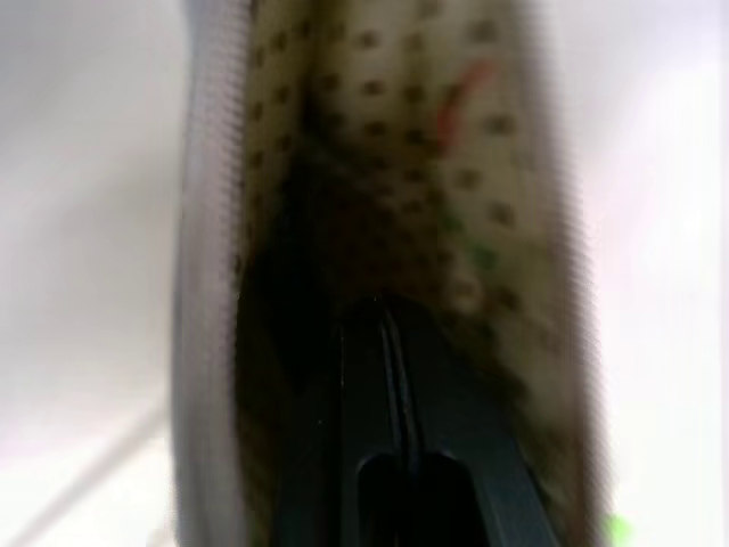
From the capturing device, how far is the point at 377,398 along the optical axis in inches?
2.46

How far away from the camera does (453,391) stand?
64mm

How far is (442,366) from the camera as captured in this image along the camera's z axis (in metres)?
0.066

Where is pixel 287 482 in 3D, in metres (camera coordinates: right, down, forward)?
(-0.009, 0.026, 0.055)

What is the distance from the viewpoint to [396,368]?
6.7 cm

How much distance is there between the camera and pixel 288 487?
0.055 m

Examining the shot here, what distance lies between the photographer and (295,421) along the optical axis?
0.061 metres

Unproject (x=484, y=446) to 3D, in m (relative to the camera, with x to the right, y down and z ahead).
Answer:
(0.016, 0.022, 0.058)

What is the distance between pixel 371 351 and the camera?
6.9 centimetres

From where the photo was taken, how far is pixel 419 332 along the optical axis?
7.1 cm

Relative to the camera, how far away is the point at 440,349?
68 mm
